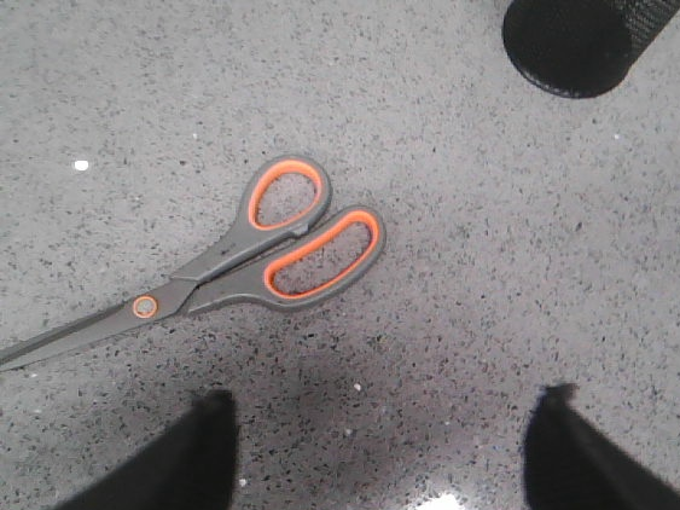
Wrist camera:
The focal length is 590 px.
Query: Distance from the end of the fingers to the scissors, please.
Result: 0.197 meters
